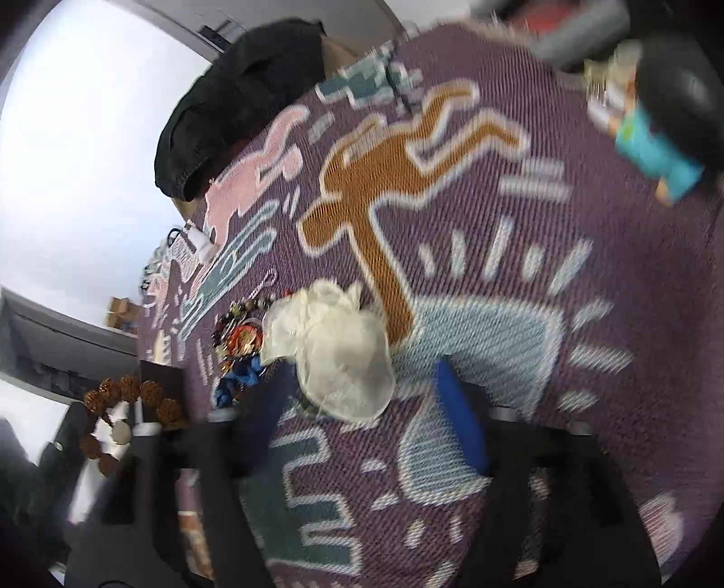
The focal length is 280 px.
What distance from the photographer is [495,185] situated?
0.450 feet

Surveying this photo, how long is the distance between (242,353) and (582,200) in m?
0.252

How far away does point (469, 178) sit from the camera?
0.485ft

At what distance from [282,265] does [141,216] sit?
76.12 inches

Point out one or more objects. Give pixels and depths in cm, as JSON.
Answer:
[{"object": "cream organza pouch", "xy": [335, 353], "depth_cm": 12.8}]

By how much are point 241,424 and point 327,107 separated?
31.7 centimetres

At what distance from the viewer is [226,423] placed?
0.069m

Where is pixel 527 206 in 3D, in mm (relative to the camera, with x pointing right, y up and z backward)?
(87, 44, -124)

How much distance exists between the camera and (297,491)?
0.477 ft

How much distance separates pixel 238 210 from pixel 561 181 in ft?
1.105

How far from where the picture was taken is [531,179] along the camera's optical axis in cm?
12.5

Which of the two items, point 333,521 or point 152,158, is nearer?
point 333,521

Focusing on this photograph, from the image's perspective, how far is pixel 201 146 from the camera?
432 mm

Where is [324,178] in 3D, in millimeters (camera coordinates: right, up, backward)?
(-33, 97, -227)

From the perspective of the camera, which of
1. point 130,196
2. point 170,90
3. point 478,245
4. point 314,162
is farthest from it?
point 130,196

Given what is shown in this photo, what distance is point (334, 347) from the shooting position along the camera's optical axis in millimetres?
129

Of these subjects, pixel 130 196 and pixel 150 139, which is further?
pixel 130 196

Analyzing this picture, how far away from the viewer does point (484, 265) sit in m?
0.129
